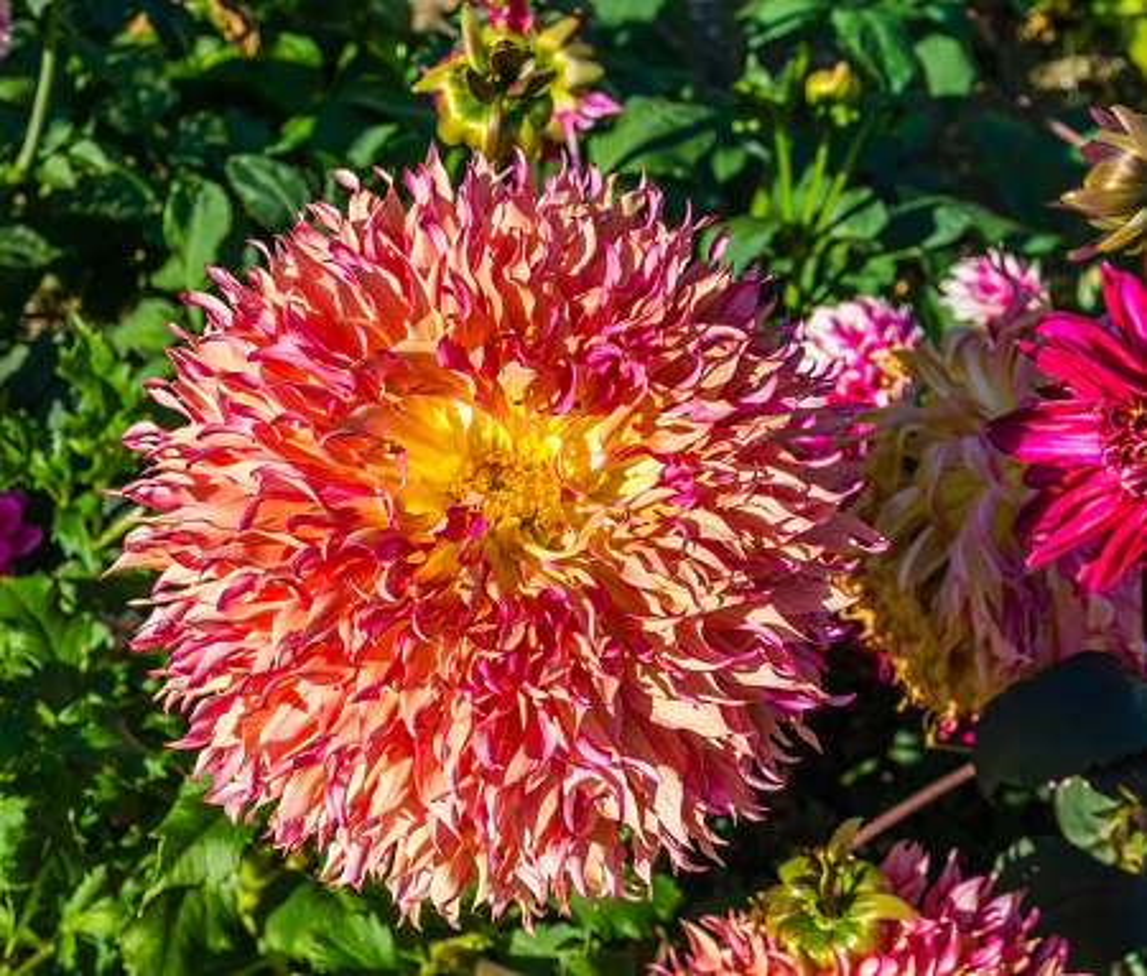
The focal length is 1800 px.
In terms of depth, which comes first from the camera: the spot at <997, 819> or the plant stem at <913, 803>? The plant stem at <913, 803>
In terms of depth, which comes first from the camera: the dahlia bloom center florets at <505, 485> or the green stem at <844, 172>? The dahlia bloom center florets
In terms of depth, which comes first from the camera: the spot at <618, 760> or the green leaf at <197, 844>? The spot at <618, 760>
What is the distance between the camera and the spot at <503, 472>? 45.6 cm
